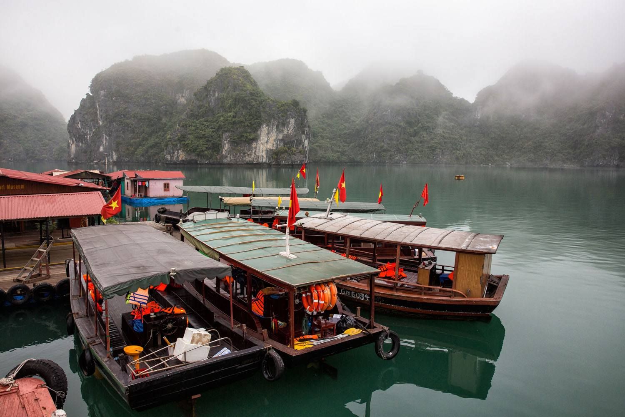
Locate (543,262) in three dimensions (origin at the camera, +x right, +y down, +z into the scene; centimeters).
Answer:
(1113, 262, 1802)

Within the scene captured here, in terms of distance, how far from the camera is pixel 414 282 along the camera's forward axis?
12.0m

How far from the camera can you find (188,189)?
934 inches

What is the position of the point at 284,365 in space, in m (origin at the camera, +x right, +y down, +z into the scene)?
(-0.52, 2.90, 6.91)

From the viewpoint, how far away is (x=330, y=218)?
1345 cm

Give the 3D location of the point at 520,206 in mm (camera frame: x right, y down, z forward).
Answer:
(20076, -181, 36000)

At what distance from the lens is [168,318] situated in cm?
708

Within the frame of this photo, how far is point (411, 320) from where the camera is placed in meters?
11.2

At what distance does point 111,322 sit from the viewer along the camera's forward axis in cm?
823

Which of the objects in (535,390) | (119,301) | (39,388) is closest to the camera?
(39,388)

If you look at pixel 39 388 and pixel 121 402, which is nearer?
pixel 39 388

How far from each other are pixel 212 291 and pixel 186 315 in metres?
1.24

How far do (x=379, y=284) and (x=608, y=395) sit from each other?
5.73 m

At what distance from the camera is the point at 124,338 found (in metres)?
7.64

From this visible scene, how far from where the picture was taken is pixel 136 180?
26109 mm

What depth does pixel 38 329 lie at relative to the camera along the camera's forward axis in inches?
398

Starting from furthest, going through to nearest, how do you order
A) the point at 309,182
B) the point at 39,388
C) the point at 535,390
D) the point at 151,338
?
the point at 309,182 > the point at 535,390 > the point at 151,338 > the point at 39,388

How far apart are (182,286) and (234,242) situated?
2.11 m

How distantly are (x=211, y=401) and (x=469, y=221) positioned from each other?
2559 cm

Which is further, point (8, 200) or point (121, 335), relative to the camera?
point (8, 200)

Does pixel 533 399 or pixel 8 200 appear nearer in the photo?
pixel 533 399

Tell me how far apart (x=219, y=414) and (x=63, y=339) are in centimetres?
555

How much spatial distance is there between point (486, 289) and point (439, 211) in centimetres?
2267
